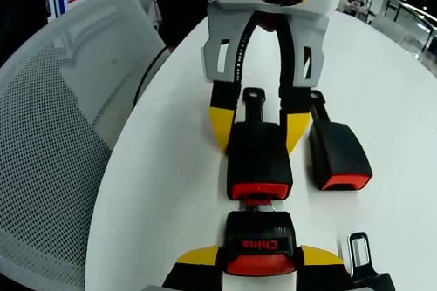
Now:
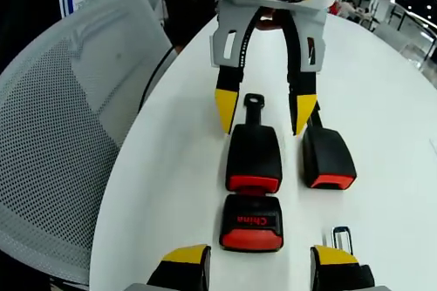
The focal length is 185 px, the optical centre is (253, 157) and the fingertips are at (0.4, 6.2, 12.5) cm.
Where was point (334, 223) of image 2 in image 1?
[351, 229]
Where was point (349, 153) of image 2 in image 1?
[362, 149]
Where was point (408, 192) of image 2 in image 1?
[422, 189]
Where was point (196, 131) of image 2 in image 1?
[193, 138]
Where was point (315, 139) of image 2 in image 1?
[324, 135]
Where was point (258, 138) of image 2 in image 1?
[261, 138]
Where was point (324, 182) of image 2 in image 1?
[337, 183]
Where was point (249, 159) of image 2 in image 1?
[253, 164]
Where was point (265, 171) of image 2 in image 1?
[272, 176]
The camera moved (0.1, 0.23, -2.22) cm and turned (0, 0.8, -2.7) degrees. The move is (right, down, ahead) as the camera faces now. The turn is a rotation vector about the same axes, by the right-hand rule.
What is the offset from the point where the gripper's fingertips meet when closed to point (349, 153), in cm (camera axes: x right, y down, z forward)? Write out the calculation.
Same point in image 1: (362, 149)
Lens distortion: too large to triangulate
Estimated depth ≈ 18.6 cm
Right of the camera ≈ 10.6 cm
Down from the camera ≈ -0.4 cm
From the fingertips = (right, down, depth) - fingertips = (10.6, -0.4, 18.6) - (0.4, 6.2, 12.5) = (10.2, -6.6, 6.1) cm
Between the fingers? no
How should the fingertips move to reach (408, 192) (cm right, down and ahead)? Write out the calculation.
Same point in image 1: (422, 189)
Lens distortion: too large to triangulate
Estimated depth ≈ 20.2 cm
Right of the camera ≈ 23.3 cm
Down from the camera ≈ 5.3 cm
From the fingertips = (right, down, depth) - fingertips = (23.3, 5.3, 20.2) - (0.4, 6.2, 12.5) = (22.9, -0.9, 7.7) cm
Between the fingers? no
